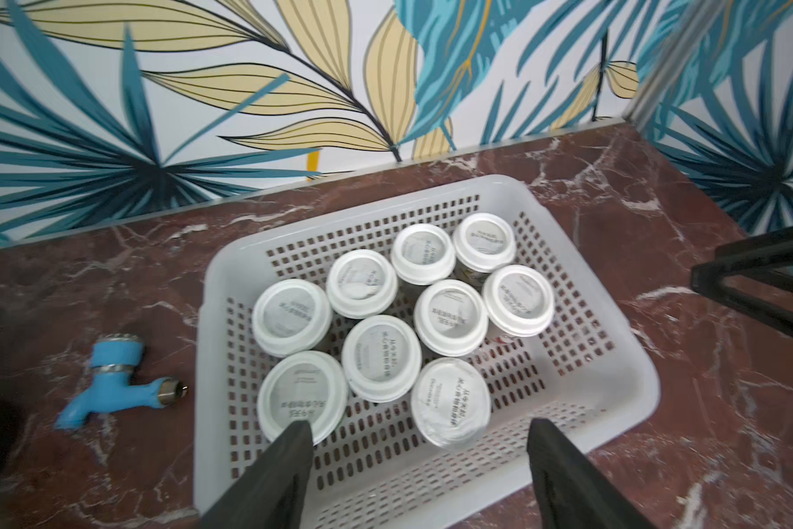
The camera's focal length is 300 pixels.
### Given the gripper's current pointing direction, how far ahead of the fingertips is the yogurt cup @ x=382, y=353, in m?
Around 0.147 m forward.

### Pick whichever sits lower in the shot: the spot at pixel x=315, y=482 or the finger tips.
In the shot, the spot at pixel x=315, y=482 appears lower than the finger tips.

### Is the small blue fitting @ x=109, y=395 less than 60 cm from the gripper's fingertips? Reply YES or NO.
YES.

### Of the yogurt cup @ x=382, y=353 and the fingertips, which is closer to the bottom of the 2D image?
The fingertips are nearer the bottom of the 2D image than the yogurt cup @ x=382, y=353.

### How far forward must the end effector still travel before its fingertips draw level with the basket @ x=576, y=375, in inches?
I'd say 6.3 in.

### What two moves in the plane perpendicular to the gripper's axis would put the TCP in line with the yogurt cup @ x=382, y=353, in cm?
You'd move 3.3 cm left and 10.6 cm down.

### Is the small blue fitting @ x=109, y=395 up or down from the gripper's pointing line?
Move the gripper down.

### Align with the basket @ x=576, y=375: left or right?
The basket @ x=576, y=375? right.

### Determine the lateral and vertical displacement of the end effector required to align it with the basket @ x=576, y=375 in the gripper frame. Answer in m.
Shift 0.162 m right and 0.146 m down.

